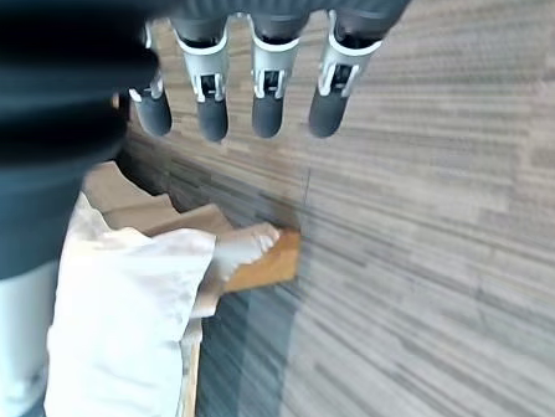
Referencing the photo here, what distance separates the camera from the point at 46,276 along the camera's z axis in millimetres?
128

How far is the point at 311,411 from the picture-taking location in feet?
3.218

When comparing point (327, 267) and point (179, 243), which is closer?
point (179, 243)

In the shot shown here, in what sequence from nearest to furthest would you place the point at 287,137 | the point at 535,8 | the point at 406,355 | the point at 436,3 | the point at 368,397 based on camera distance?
the point at 535,8
the point at 436,3
the point at 406,355
the point at 368,397
the point at 287,137

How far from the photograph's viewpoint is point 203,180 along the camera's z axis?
1.259 m

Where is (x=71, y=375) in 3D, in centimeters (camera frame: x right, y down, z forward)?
(-39.3, 32.1, 70.9)

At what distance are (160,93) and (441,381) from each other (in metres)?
0.748

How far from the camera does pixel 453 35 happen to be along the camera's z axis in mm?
673

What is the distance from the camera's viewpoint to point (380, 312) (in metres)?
0.817

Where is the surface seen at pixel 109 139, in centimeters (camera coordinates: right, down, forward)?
(-4.7, -1.9, 10.3)

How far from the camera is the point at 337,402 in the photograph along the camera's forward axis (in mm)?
920

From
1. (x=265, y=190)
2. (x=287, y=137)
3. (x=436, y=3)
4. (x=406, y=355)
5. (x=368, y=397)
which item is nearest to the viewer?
(x=436, y=3)

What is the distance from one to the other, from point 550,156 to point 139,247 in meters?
0.636

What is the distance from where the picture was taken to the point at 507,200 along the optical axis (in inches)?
25.37

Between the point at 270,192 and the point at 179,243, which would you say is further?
the point at 270,192

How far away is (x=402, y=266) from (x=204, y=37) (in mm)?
713

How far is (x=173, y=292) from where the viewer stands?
73.6 cm

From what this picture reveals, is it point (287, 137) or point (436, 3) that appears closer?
point (436, 3)

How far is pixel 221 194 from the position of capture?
1.182 meters

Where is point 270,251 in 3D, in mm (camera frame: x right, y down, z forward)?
(-19, 97, 901)

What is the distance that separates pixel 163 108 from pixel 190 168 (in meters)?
1.155

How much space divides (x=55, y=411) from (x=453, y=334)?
752 mm

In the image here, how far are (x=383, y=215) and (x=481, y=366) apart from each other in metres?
0.284
